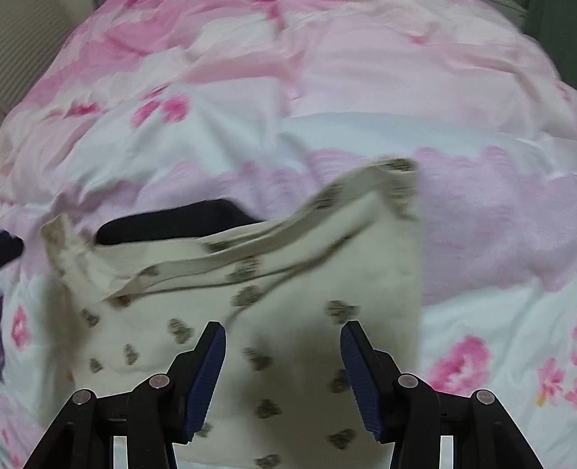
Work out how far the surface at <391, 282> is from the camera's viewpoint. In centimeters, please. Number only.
18.8
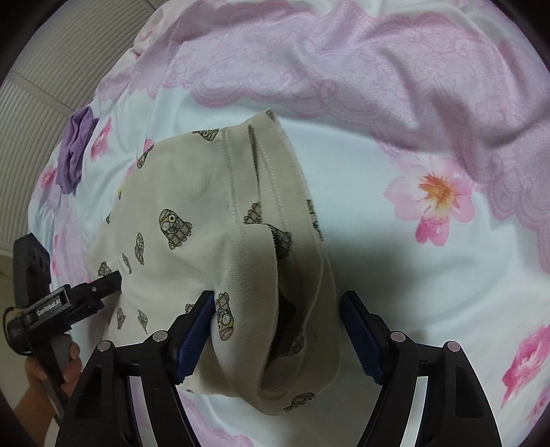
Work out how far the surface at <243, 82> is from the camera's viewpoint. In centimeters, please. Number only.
11.4
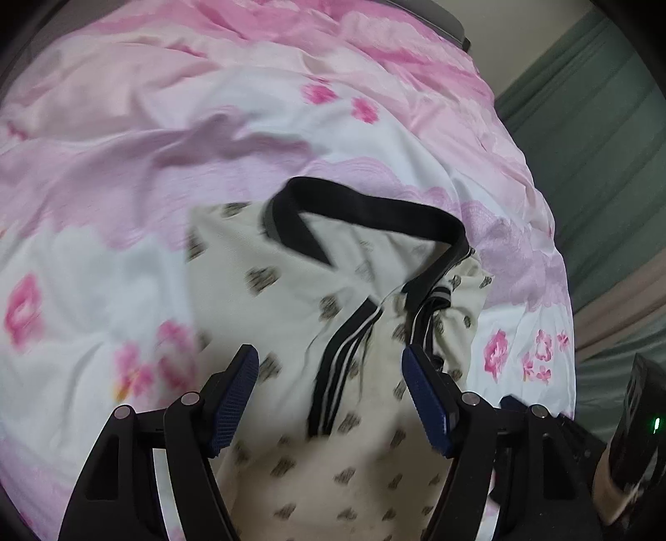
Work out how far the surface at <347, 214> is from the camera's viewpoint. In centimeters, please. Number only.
20.3
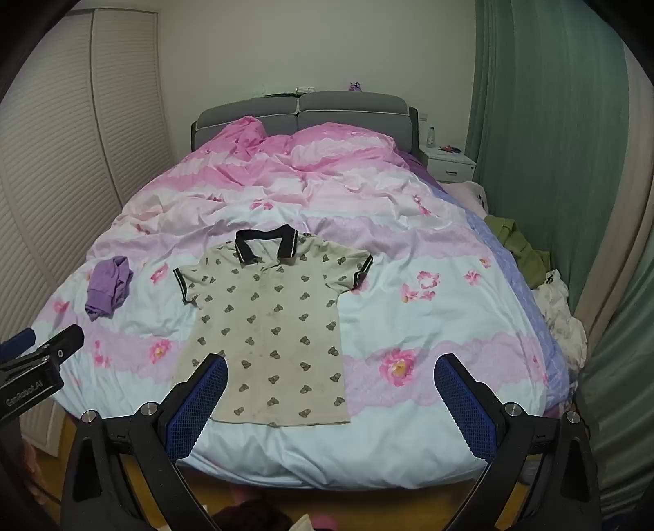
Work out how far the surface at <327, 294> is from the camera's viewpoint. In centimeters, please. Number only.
58.8
